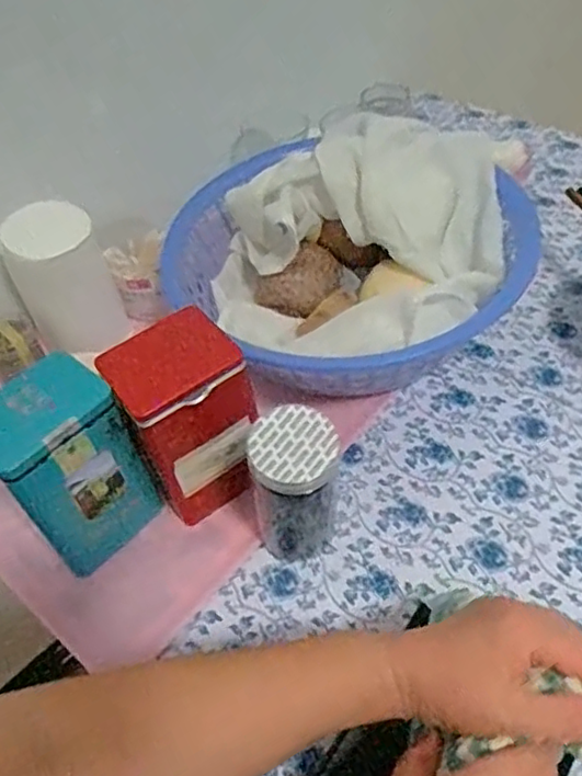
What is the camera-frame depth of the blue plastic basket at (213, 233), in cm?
58.4
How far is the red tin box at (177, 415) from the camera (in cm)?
48.6
